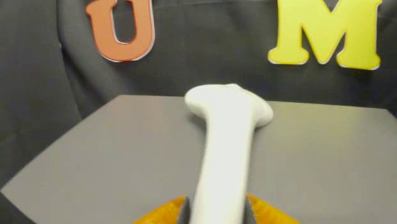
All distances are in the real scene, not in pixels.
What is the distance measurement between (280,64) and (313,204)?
48.0cm

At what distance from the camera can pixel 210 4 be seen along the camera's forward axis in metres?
0.48

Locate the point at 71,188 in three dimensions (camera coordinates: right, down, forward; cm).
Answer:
(-13.2, 8.6, 16.7)

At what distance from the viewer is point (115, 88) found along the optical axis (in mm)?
663

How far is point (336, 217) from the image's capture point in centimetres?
11.7

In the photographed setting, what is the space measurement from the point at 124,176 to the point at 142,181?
0.073 feet

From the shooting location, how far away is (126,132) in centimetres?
26.5

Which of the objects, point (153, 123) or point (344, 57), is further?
point (344, 57)

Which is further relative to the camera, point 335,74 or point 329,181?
point 335,74

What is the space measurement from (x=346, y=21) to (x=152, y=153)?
0.60m

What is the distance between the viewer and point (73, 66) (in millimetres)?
644

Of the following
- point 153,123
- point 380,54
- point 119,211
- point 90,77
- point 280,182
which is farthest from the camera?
point 90,77

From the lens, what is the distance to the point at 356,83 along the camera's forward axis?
48.8 centimetres

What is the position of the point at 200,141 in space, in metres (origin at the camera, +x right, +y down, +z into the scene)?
(0.002, 0.037, 0.228)

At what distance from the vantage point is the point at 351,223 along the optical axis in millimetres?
106

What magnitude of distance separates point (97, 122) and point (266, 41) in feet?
1.52

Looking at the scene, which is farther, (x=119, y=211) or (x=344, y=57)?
(x=344, y=57)

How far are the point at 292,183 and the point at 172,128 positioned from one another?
16.2 cm

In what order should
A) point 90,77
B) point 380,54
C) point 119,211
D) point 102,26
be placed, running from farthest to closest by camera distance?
point 90,77, point 102,26, point 380,54, point 119,211

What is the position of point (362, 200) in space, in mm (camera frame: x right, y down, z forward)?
(143, 91, 123)

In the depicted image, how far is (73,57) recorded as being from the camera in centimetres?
61.8

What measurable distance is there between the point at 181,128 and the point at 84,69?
56.7 centimetres

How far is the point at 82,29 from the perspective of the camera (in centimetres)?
58.1
